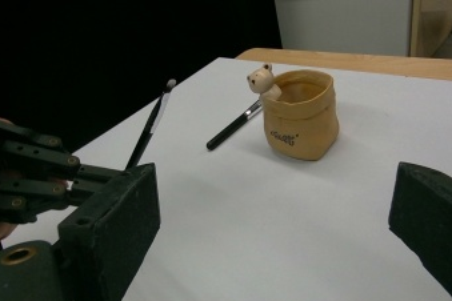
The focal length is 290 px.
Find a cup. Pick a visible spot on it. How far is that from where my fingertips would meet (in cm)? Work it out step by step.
Where the fingertips would meet: at (271, 176), depth: about 11.2 cm
Cup: at (300, 113), depth: about 28.3 cm
Forward = object depth - fingertip depth = 28.3 - 11.2 = 17.1 cm
Right of the fingertips: about 4.2 cm
Down from the fingertips: about -5.1 cm
Distance = sqrt(forward^2 + right^2 + down^2) = sqrt(17.1^2 + 4.2^2 + (-5.1)^2) = 18.3 cm
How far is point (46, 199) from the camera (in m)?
0.188
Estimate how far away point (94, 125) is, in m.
1.145
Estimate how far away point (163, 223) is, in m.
0.316
